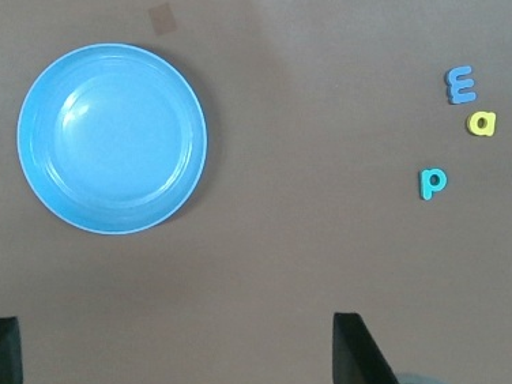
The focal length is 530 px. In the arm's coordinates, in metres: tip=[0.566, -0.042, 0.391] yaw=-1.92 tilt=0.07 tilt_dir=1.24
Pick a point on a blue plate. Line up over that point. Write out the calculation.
Blue plate: pixel (113, 139)
Going straight down, the gripper lands at: (230, 150)
Error right in the image ≈ -0.124 m
Error up in the image ≈ 0.013 m
Image right, in the arm's axes = (cos(yaw), sin(yaw)) = (cos(-1.92), sin(-1.92)) = (-0.342, -0.940)
Image up, in the arm's axes = (-sin(yaw), cos(yaw)) = (0.940, -0.342)
Move = error right × image right + error up × image up = -0.124 × (-0.342, -0.940) + 0.013 × (0.940, -0.342) = (0.055, 0.112) m
Goal = tip + move = (0.566, -0.042) + (0.055, 0.112) = (0.621, 0.070) m
Length of the move = √(0.055² + 0.112²) = 0.125 m
Lined up before the move (within 0.02 m)? 0.125 ≥ 0.02, so no
